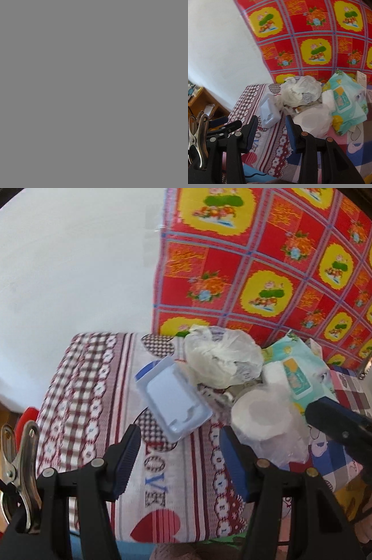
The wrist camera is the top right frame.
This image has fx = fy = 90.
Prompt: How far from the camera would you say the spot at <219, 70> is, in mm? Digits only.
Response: 490

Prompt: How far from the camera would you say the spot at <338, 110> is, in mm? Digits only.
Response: 229

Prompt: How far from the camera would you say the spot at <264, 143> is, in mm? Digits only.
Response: 258

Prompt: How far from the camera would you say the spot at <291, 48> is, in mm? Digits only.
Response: 289

